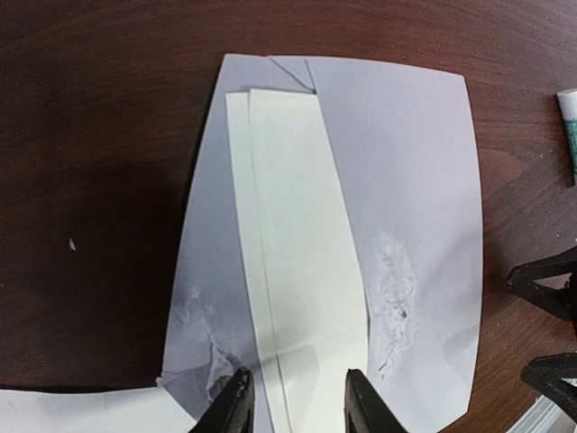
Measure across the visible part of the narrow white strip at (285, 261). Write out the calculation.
Real size ≈ 4.5 cm
Endpoints: (243, 266), (356, 254)
Size in pixels = √((356 - 243)² + (266 - 254)²) = 114 px
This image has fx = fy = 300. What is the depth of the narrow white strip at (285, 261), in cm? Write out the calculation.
Depth = focal length · real size / size in pixels = 300 · 4.5 / 114 = 11.8 cm
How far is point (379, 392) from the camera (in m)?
0.14
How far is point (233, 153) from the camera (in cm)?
10.3
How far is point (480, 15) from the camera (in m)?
0.14
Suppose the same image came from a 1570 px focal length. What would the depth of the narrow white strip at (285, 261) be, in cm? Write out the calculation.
Depth = focal length · real size / size in pixels = 1570 · 4.5 / 114 = 62.0 cm
